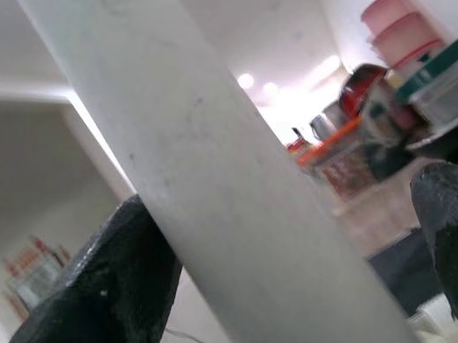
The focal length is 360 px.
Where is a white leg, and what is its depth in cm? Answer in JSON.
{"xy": [206, 166], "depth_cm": 6.5}
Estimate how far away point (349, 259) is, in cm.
6.8
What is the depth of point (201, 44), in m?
0.073
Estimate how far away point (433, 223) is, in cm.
8.5
